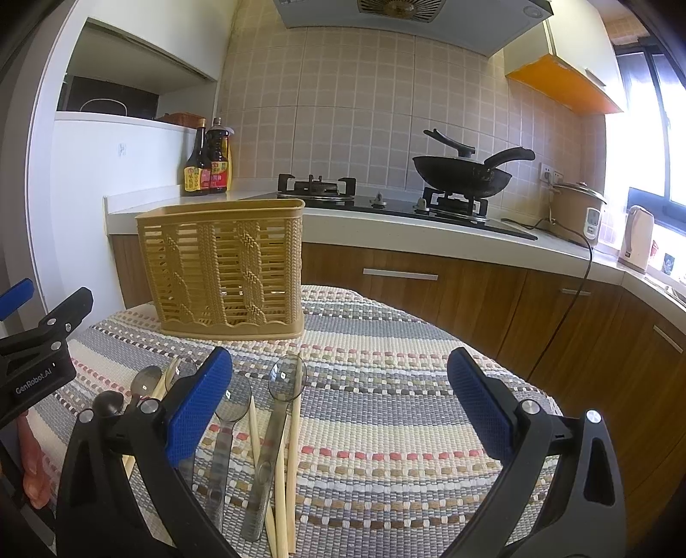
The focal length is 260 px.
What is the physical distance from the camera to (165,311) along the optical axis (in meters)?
0.264

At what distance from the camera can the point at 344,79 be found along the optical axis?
32.29 inches

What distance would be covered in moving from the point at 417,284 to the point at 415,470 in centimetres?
38.7

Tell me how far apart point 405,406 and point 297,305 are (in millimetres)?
155

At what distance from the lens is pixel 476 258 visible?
0.463 metres

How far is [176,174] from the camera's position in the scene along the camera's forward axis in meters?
0.727

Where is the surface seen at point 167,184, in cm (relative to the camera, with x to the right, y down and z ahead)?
(-57.8, -31.6, 68.8)

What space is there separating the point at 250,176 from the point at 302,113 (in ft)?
1.091

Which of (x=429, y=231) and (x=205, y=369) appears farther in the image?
(x=429, y=231)

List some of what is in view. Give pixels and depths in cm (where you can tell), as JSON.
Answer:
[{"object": "rice cooker", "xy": [579, 210]}, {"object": "striped woven cloth", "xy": [386, 386], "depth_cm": 23.4}, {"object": "kettle", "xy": [639, 236]}, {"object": "black wok", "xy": [463, 176], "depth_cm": 60.8}, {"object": "tan slatted utensil basket", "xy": [223, 266], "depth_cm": 24.6}, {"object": "gas hob", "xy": [317, 189], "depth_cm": 69.8}]

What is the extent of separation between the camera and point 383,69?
79.5cm

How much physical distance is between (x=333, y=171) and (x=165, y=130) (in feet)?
2.133

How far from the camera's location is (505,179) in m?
0.613

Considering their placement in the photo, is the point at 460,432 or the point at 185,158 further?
the point at 185,158

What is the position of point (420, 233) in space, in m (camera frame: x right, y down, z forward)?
(0.138, -0.084, 0.448)

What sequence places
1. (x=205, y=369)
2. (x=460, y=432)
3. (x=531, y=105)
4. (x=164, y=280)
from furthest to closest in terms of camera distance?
(x=531, y=105) → (x=164, y=280) → (x=460, y=432) → (x=205, y=369)

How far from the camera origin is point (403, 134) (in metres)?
0.902

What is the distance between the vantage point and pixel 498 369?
249 mm
